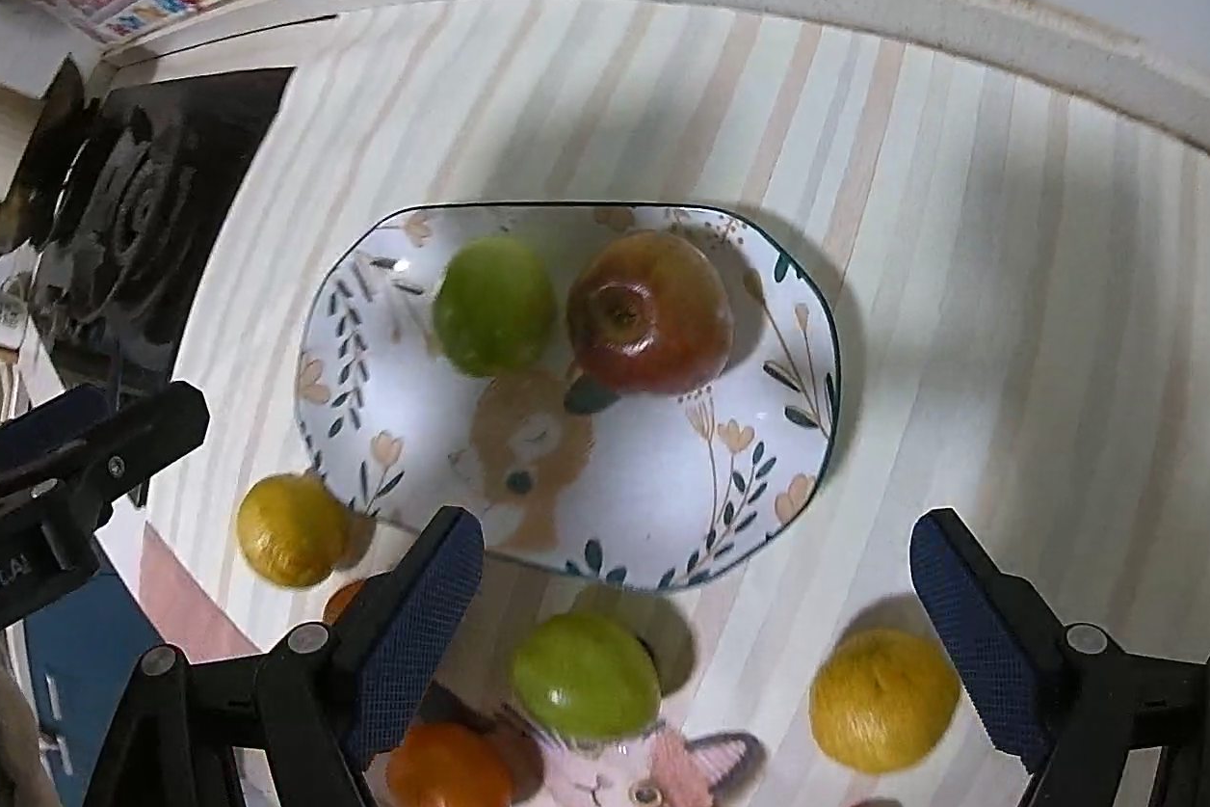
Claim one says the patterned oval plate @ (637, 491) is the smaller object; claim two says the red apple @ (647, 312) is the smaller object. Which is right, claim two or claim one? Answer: claim two
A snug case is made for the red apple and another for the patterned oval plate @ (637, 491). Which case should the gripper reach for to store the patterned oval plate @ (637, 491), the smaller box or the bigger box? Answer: the bigger box
